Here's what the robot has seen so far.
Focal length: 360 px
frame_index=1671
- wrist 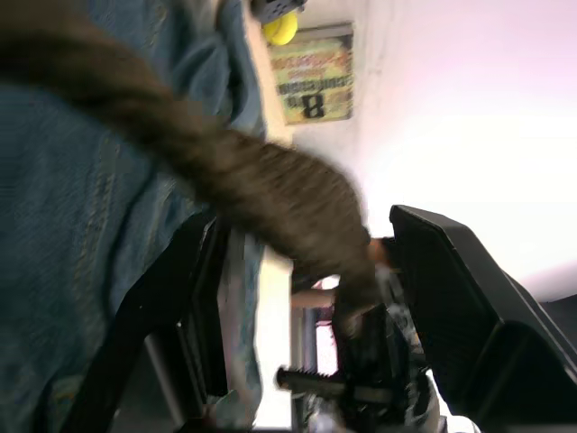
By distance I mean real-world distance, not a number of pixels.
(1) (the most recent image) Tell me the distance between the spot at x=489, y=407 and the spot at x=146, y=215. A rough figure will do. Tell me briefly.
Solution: approx 7 in
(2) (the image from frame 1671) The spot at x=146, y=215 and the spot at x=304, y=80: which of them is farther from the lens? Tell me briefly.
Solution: The spot at x=304, y=80 is further away.
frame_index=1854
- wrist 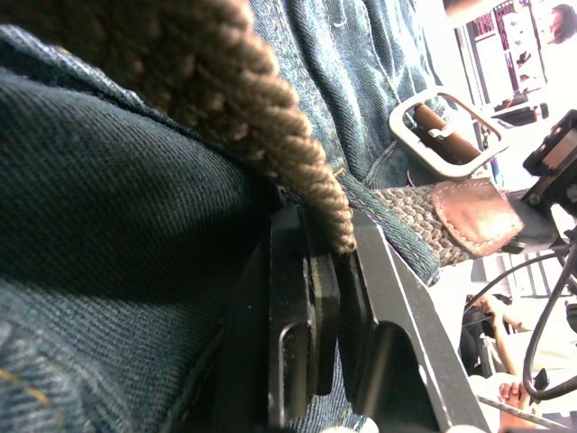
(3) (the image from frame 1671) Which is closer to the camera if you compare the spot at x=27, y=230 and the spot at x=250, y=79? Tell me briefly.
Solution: The spot at x=27, y=230 sits closer.
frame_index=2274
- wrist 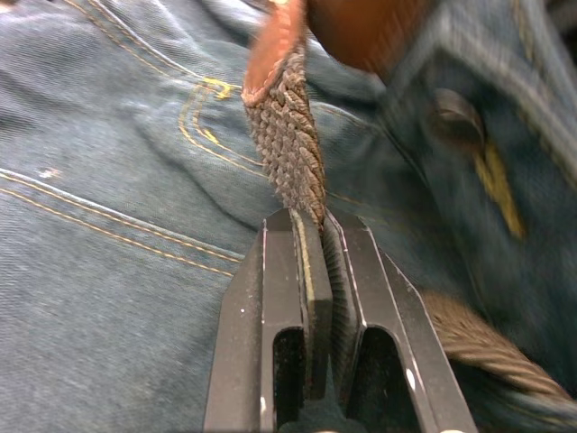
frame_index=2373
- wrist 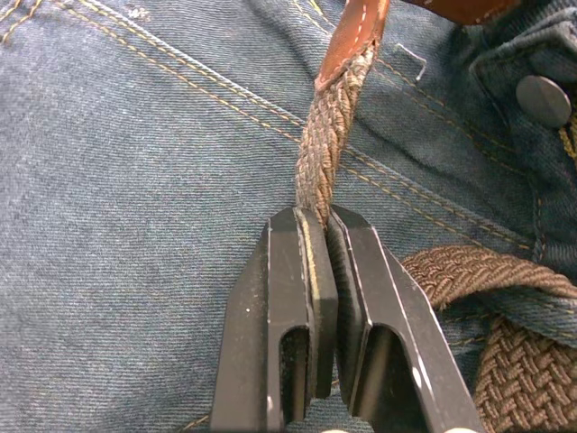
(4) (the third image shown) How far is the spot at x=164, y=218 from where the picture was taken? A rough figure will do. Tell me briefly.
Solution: 5 in from the camera.
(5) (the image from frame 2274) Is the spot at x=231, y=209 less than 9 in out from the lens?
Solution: yep
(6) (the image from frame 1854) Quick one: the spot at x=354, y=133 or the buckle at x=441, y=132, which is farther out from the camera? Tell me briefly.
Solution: Farther: the buckle at x=441, y=132
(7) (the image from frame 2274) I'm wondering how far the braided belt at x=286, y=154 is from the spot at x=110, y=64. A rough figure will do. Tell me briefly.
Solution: approx 6 in
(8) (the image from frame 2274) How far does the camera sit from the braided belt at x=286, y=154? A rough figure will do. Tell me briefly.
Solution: Around 4 in.
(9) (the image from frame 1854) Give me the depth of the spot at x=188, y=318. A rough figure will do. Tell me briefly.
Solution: It's 3 in away.
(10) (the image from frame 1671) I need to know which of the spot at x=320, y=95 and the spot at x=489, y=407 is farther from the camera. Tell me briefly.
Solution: The more distant is the spot at x=320, y=95.
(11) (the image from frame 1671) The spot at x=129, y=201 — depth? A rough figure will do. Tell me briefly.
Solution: The camera is 7 in from the spot at x=129, y=201.
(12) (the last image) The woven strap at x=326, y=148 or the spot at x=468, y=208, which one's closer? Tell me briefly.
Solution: That would be the woven strap at x=326, y=148.
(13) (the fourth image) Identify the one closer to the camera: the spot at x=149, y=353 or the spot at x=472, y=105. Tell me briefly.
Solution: Pretty sure it's the spot at x=149, y=353.
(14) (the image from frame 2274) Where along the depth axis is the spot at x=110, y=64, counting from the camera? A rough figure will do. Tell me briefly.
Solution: Depth: 7 in.
